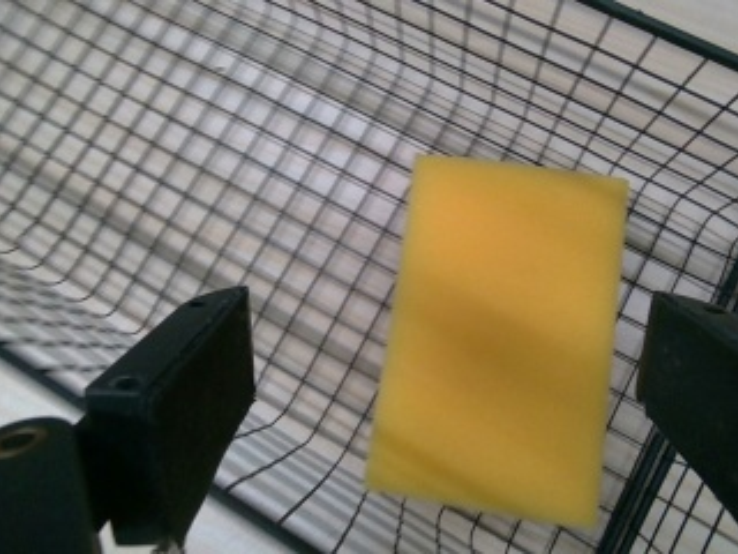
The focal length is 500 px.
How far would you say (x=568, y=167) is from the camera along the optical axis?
0.635 ft

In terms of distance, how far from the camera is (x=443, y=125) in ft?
0.66

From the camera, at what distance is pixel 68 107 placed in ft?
0.74

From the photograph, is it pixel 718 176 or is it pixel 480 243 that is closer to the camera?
pixel 480 243

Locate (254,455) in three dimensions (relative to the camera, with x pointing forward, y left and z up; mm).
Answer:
(190, 42, -67)

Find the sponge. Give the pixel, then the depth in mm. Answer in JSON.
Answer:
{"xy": [499, 340], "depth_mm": 146}

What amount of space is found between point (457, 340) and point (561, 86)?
119 millimetres

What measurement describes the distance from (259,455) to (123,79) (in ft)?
0.56

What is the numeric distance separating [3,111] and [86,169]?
5.1 cm

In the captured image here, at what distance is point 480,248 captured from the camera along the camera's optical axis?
0.15m

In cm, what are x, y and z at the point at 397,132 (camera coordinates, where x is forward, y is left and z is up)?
(20.4, -1.2, 5.9)

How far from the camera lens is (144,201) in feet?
0.70

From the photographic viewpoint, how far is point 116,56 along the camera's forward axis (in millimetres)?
228

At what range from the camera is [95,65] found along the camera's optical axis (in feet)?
0.75

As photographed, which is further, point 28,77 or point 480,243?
point 28,77

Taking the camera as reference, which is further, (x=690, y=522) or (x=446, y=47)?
(x=446, y=47)

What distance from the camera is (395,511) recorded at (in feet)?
0.59
